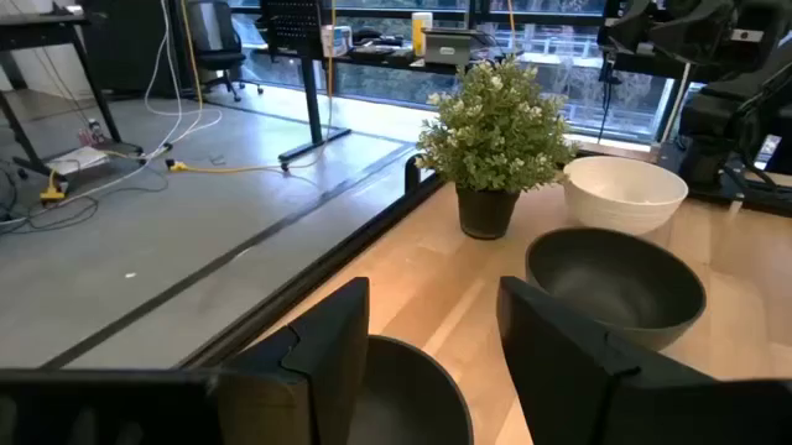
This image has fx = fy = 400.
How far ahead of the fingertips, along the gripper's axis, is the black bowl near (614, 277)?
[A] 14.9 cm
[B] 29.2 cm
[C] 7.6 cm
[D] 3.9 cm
[B]
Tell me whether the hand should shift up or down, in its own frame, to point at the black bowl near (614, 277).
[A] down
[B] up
[A]
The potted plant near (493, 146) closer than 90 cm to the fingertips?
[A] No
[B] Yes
[B]
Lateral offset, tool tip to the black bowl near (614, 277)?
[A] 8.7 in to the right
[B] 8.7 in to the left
[A]
